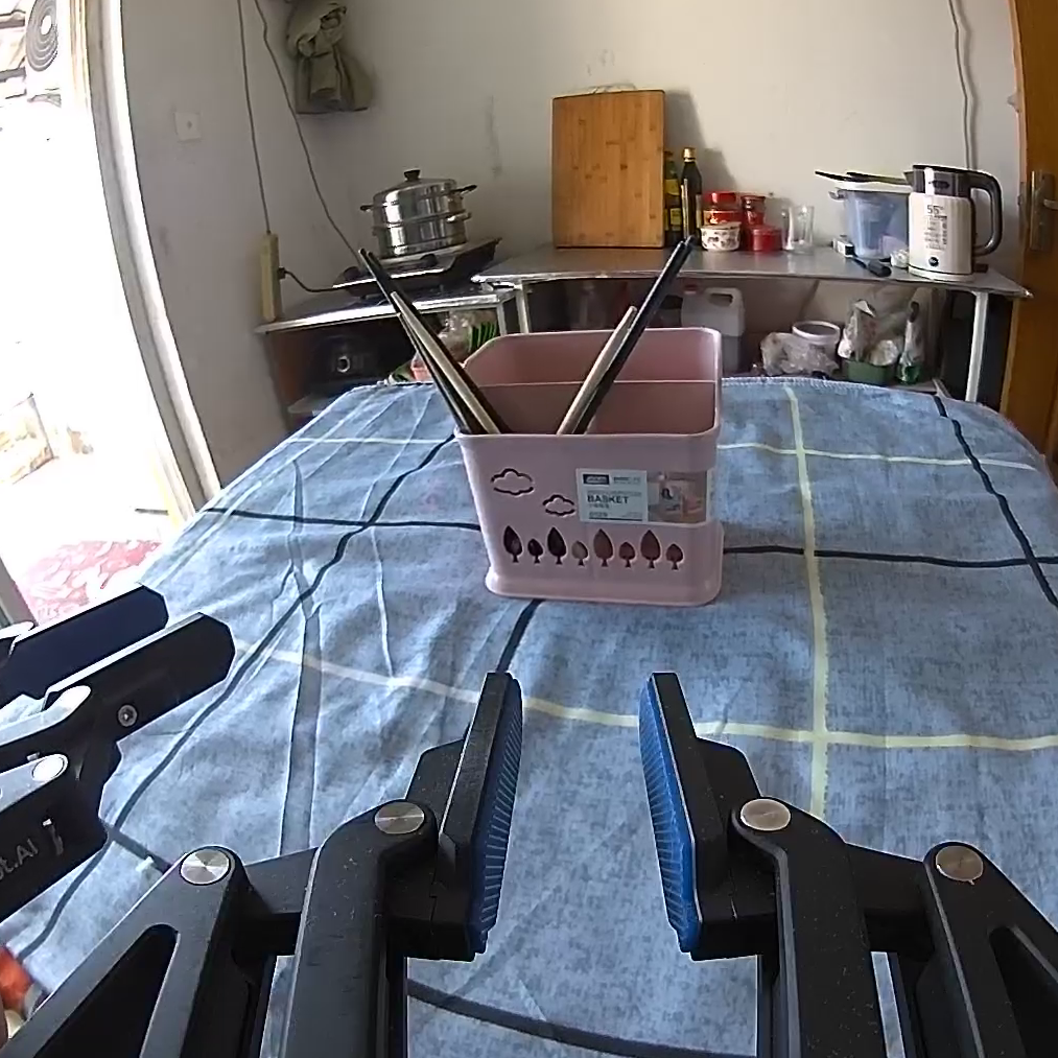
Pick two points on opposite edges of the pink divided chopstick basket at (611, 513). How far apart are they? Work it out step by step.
Real span ≈ 13.9 cm
Opposite edges: (467, 468), (715, 466)
Span in the image = √((715 − 467)² + (468 − 466)²) = 248 px
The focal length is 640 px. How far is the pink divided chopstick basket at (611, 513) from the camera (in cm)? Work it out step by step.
Distance from the camera = focal length × real span / span in the image = 640 × 13.9 / 248 = 35.9 cm
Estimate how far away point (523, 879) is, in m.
0.238
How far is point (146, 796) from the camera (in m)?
0.273
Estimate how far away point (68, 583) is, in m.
1.776
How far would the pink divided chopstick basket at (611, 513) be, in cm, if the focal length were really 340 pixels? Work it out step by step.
Distance from the camera = focal length × real span / span in the image = 340 × 13.9 / 248 = 19.1 cm
